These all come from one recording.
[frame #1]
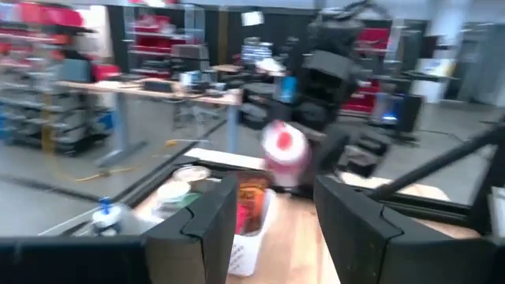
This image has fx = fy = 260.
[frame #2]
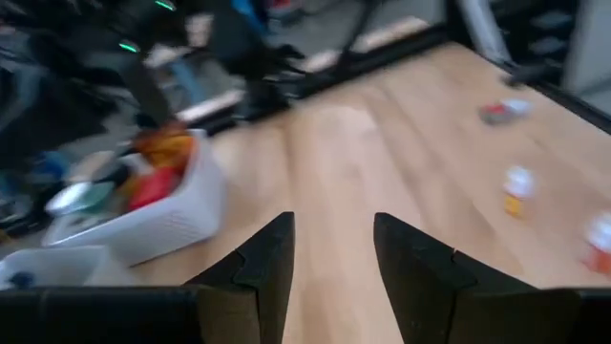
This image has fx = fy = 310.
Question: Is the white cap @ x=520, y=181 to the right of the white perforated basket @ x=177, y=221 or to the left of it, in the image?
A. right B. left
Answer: A.

